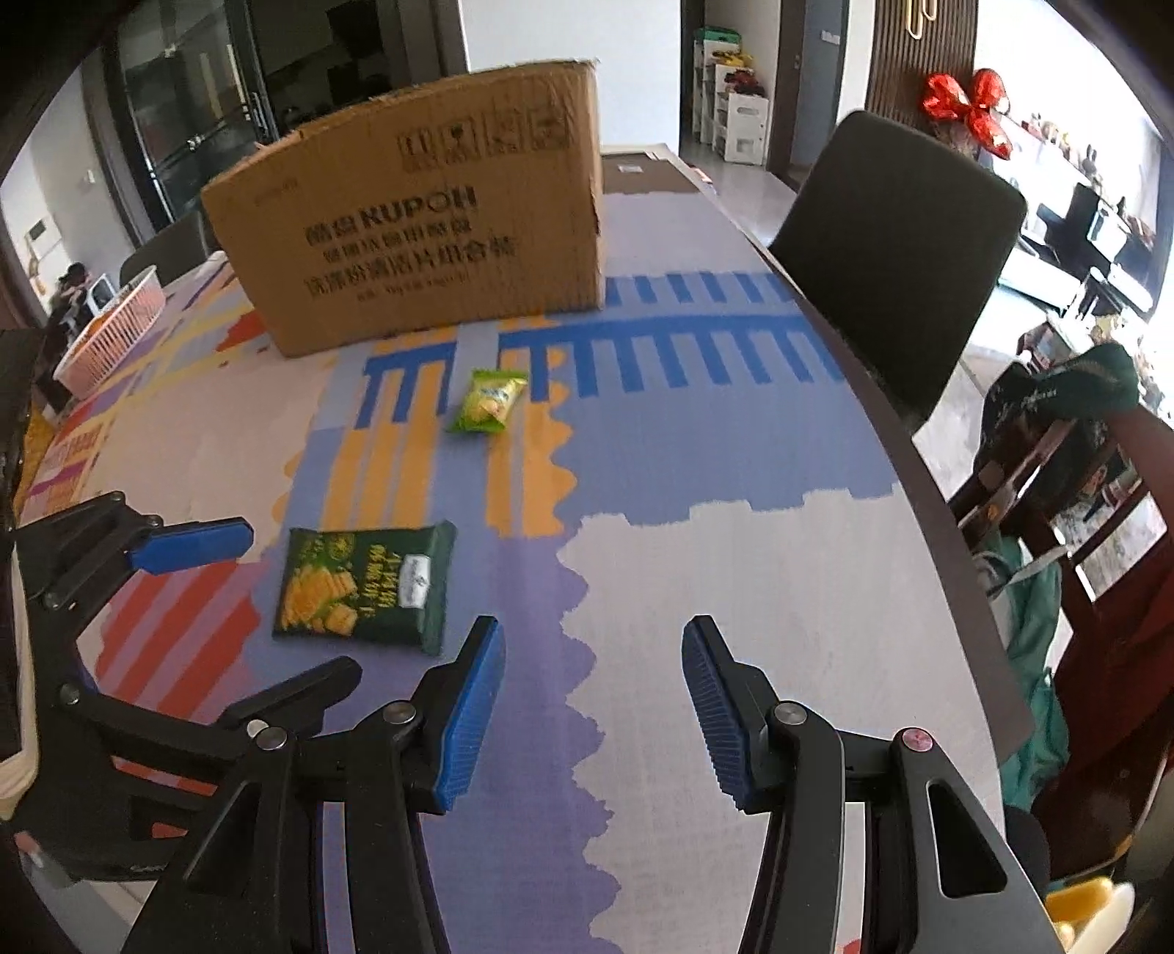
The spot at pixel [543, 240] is 2 inches above the table.
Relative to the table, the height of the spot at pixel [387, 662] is 0 inches.
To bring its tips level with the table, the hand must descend 1 inch.
